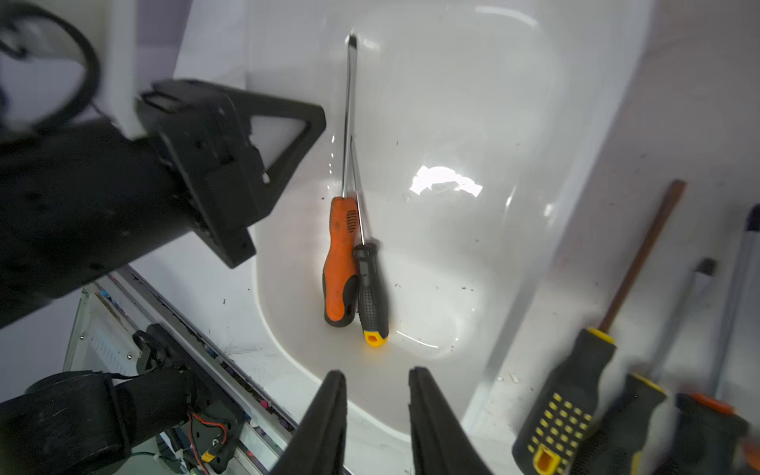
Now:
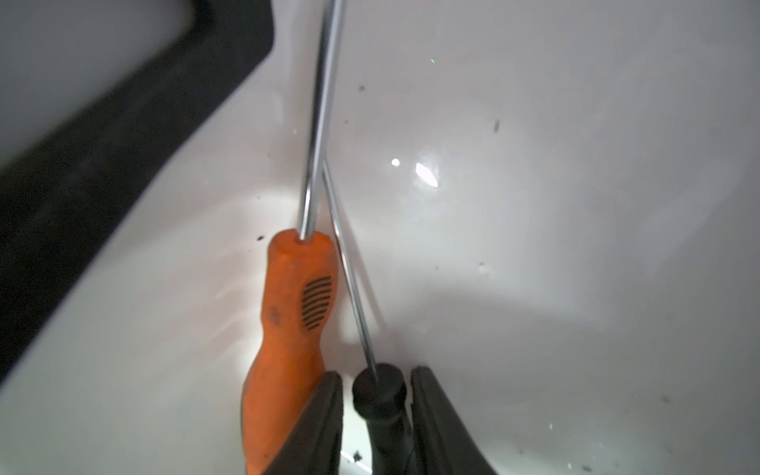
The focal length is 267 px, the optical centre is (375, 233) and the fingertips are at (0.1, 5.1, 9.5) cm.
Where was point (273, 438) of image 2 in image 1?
[340, 282]
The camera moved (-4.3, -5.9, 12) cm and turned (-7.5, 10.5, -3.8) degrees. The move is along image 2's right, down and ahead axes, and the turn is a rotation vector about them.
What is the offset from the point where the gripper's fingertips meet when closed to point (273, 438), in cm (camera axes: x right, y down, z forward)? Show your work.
In image 1: (340, 282)
Lens distortion: small
Without the rotation = (340, 282) rotated by (7.5, -10.5, 3.8) degrees = (287, 244)
Parallax in y = 244 − 438 = -194 px
Pixels from centre = 244 − 233 = 11 px
Depth = (focal length × move down − pixels from centre × move ahead) / parallax = (267 × (-5.9) − 11 × 12) / (-194) = (-1575.3 − 132) / (-194) = -1707.3 / (-194) = 8.8 cm
Right of the camera ≈ -3.4 cm
Down from the camera ≈ 6.3 cm
From the fingertips = (right, down, depth) − fingertips = (-3.4, 6.3, 8.8) − (0.1, 5.1, 9.5) = (-3.5, 1.2, -0.7) cm
If I closed now, would that point be between the fingertips? maybe
